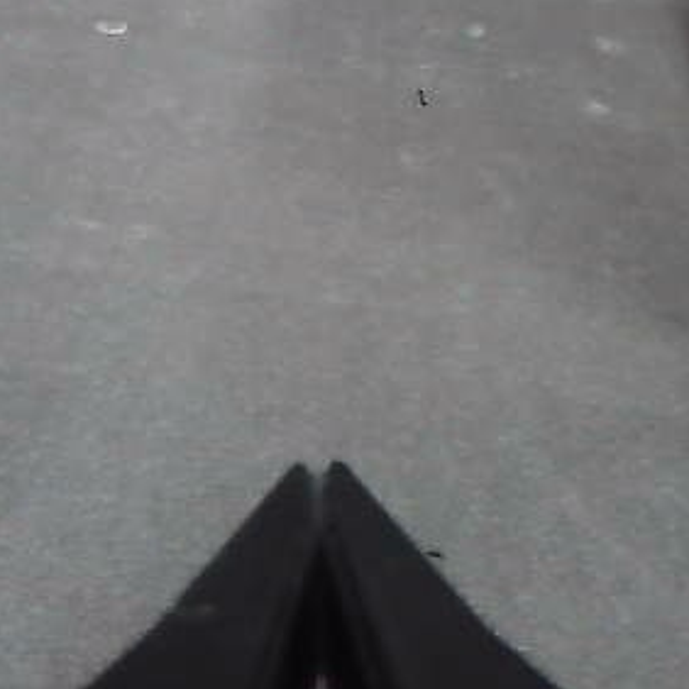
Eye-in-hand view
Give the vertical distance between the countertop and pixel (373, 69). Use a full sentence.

Measured up from the countertop, pixel (373, 69) is at 0.0 inches.

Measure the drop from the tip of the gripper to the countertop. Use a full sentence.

To bring its tips level with the countertop, the hand must descend 4.7 inches.

